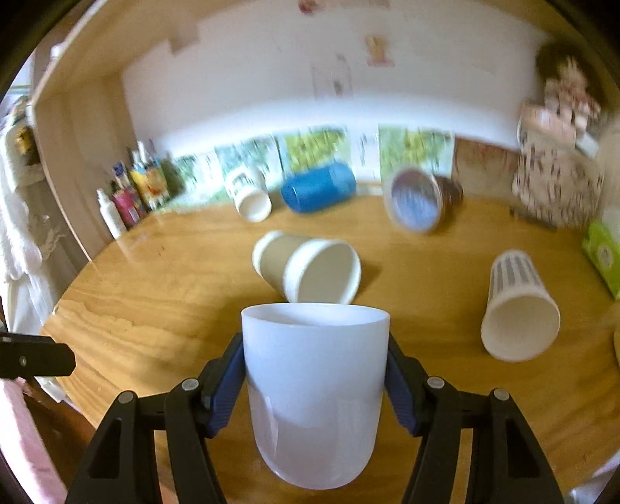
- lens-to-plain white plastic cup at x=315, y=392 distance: 75 mm.
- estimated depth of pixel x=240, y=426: 148 mm.
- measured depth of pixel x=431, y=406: 66 mm.
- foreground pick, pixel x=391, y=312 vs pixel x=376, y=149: Pixel x=391, y=312.
